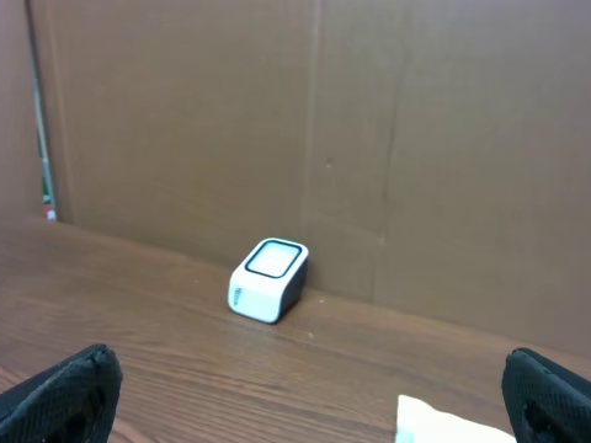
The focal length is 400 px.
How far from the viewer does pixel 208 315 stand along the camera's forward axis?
60.6 cm

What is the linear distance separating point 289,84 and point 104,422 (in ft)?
2.024

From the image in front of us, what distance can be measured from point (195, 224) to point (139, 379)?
15.36 inches

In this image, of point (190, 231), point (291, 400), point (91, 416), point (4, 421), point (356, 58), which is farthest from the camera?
point (190, 231)

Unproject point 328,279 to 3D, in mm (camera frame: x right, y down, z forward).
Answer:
(58, 102, 698)

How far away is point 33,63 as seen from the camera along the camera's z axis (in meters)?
0.946

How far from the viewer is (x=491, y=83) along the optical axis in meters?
0.512

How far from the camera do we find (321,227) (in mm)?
679

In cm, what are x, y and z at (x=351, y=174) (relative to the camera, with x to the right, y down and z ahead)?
(9.0, -7.5, 63.3)

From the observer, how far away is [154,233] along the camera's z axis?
88.1 centimetres

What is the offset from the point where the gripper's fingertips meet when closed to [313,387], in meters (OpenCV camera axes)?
(0.017, 0.159, 0.370)

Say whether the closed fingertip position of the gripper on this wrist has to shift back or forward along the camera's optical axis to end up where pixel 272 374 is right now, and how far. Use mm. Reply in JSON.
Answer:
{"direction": "forward", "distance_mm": 389}

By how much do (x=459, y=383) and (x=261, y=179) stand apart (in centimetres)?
44.5

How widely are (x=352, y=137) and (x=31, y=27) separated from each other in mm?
806

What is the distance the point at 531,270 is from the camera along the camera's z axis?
543mm

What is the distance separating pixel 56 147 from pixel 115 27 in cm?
35.3

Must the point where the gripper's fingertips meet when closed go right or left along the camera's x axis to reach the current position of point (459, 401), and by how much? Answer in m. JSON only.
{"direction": "right", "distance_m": 0.184}

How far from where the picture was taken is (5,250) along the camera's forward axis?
31.71 inches

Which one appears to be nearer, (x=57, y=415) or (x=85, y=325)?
(x=57, y=415)

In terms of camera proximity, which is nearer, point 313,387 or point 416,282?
point 313,387

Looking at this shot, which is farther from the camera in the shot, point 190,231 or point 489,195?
point 190,231

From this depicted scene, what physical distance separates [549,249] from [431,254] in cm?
15.9

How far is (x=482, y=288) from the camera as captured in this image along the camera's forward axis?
58.0cm

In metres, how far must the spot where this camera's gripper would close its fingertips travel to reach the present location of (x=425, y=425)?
0.370

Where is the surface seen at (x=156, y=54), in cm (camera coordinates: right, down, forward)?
(-25.9, -31.4, 75.9)

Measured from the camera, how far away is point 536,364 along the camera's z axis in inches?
3.14

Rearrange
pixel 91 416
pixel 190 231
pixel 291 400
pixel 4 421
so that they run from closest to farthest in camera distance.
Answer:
pixel 4 421
pixel 91 416
pixel 291 400
pixel 190 231
